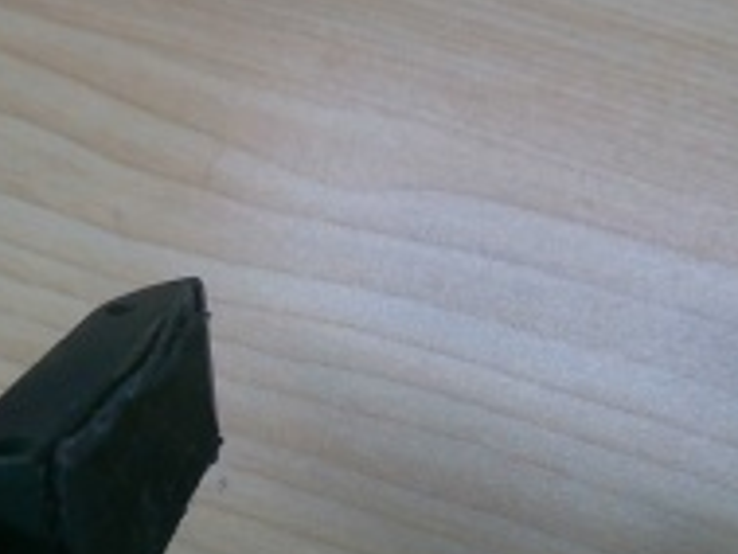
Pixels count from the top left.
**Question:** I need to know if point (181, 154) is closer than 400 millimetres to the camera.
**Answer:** yes

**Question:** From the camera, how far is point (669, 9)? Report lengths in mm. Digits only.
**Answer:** 166

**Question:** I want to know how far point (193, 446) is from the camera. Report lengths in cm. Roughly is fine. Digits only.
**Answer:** 9

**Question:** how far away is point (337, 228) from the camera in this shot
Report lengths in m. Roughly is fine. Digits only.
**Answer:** 0.15

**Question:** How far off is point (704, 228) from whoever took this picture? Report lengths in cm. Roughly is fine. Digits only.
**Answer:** 14

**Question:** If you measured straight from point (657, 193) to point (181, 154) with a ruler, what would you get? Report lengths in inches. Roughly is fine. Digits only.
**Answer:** 4

